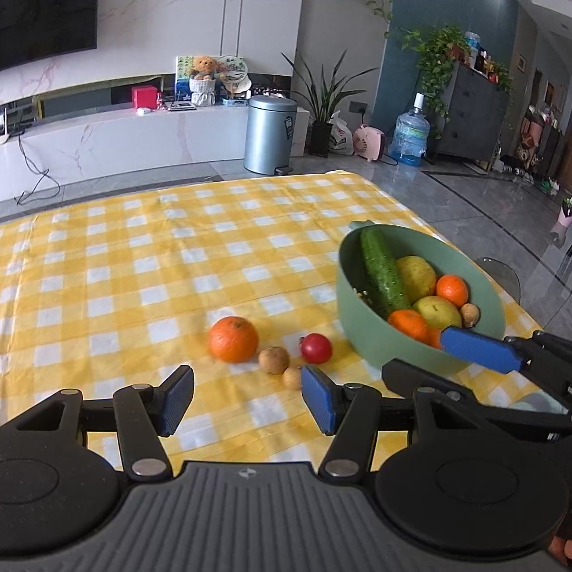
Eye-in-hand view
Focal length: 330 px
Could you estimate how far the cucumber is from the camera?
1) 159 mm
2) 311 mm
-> 2
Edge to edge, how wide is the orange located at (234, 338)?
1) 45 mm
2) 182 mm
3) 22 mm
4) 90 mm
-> 1
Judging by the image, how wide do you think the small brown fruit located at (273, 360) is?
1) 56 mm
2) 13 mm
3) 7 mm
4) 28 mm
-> 4
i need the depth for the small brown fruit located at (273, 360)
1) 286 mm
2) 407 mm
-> 1
